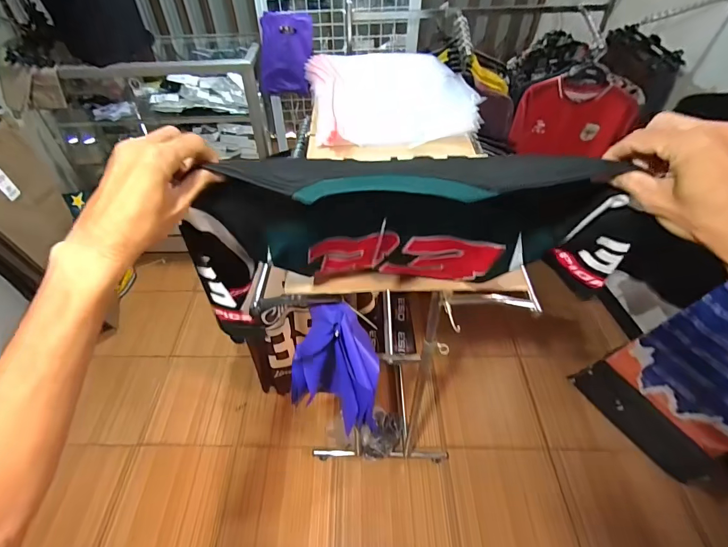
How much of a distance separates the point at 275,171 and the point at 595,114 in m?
1.494

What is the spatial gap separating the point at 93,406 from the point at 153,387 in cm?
22.8

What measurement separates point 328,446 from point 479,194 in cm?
133.7

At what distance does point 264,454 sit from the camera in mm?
1462

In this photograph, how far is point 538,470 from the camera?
1444 millimetres

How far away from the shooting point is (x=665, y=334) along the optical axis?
1374mm

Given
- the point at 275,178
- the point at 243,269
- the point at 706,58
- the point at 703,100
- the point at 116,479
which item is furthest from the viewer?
the point at 706,58

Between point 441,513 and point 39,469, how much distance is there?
135.0 centimetres

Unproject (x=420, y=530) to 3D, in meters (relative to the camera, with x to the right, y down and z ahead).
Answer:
(0.187, 0.857, 1.322)

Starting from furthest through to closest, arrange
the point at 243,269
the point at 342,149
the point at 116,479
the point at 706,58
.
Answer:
1. the point at 706,58
2. the point at 116,479
3. the point at 342,149
4. the point at 243,269

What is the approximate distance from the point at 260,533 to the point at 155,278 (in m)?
1.328

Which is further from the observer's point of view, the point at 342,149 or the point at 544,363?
the point at 544,363

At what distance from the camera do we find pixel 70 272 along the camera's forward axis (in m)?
0.298

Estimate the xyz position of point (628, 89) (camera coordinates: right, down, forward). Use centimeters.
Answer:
(92.7, -64.8, 141.3)

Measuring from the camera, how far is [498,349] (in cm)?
180.4

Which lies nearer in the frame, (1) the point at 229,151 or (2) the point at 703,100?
(2) the point at 703,100

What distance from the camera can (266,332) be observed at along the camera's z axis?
1.312 metres

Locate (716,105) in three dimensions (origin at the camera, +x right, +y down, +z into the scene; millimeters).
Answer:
(1032, -494, 1194)

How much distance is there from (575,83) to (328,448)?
1592 mm

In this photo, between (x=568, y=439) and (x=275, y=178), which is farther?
(x=568, y=439)

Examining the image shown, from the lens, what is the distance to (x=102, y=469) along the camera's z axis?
140.0 cm

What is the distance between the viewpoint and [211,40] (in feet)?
7.725

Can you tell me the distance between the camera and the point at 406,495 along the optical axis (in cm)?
139.0
